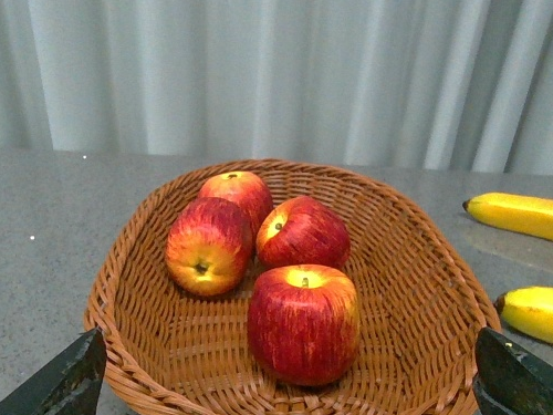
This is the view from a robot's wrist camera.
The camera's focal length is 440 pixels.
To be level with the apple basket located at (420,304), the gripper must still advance 16.4 cm.
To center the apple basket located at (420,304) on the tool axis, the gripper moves 11.4 cm to the right and 11.9 cm down.
